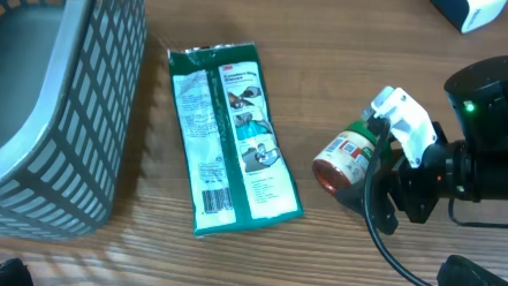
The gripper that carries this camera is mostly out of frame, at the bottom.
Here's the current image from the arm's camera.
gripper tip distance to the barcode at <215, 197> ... 38.0 centimetres.
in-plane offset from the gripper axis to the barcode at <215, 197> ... Left by 3.5 centimetres, down by 19.3 centimetres.
